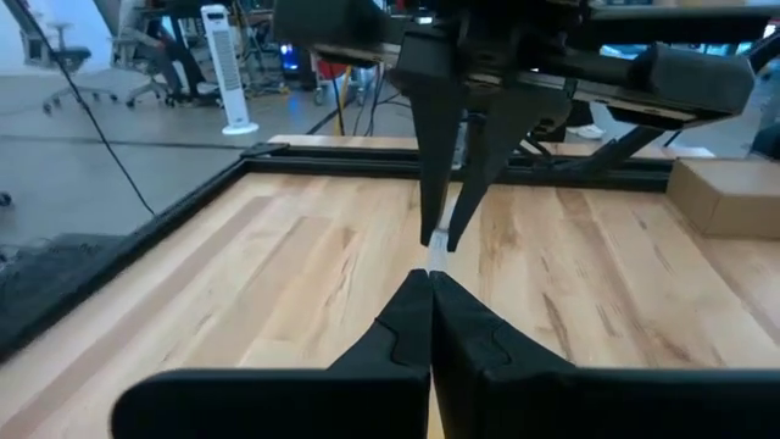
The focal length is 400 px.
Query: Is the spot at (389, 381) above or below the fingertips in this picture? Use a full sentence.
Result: In the picture, the spot at (389, 381) is below the fingertips.
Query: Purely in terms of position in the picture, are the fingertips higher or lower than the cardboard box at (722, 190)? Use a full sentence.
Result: The fingertips are lower in the picture.
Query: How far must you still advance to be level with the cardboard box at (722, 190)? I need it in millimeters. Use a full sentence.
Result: In the gripper's forward direction, the gap from the tips to the cardboard box at (722, 190) measures 295 mm.
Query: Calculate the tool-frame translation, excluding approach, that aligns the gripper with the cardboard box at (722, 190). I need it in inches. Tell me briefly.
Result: It's 12.9 in to the right and 2.0 in down.
